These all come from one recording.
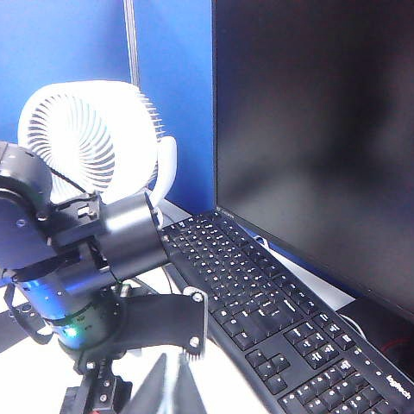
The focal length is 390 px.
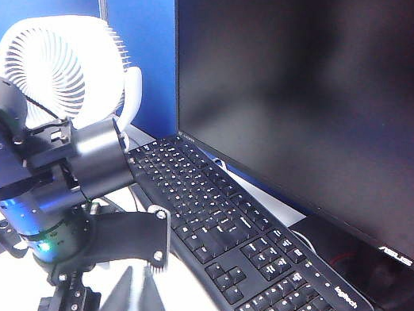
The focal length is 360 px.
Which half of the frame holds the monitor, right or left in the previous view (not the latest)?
right
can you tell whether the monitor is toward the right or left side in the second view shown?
right
